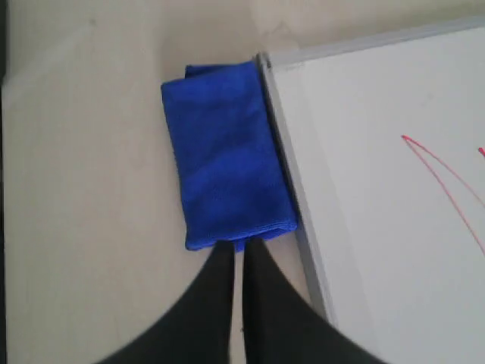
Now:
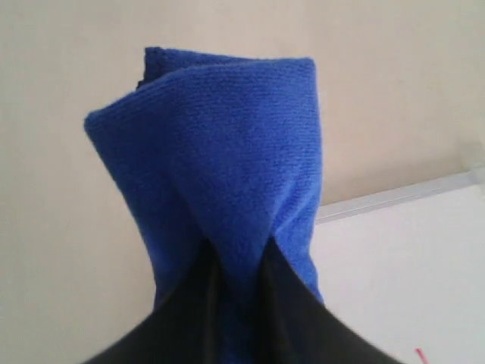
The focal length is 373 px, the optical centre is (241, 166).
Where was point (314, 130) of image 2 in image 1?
moved
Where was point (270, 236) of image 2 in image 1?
moved
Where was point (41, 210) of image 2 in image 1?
[163, 35]
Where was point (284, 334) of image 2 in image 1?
on the gripper
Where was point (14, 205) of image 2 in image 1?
[145, 31]
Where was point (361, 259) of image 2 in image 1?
[424, 84]
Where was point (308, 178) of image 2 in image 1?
moved
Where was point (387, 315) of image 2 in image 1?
[448, 131]
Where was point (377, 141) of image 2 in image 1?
out of view
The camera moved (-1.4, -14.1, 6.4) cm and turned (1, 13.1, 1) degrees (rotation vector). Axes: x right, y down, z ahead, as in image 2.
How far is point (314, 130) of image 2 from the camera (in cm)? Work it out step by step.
Match in image 1: it moved, so can't triangulate
Estimated depth ≈ 10.8 cm
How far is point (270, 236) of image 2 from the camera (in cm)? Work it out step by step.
Match in image 1: it moved, so can't triangulate
Estimated depth ≈ 10.6 cm
